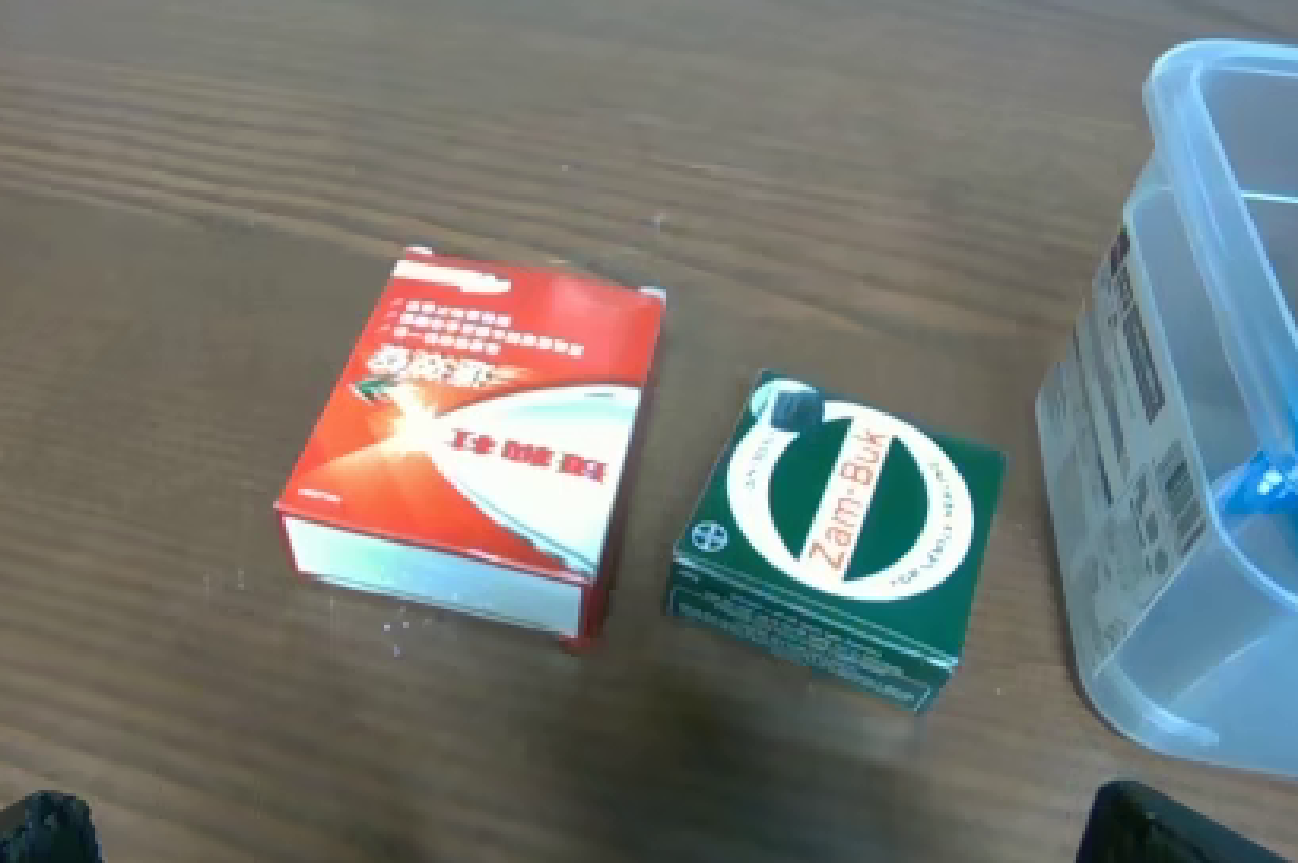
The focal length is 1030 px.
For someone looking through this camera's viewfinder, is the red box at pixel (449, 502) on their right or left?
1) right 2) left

2

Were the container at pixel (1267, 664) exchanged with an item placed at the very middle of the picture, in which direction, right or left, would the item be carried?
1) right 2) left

1

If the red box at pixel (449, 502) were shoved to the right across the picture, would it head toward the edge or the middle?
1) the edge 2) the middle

2

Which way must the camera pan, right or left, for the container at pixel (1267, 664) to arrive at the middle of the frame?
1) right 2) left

1

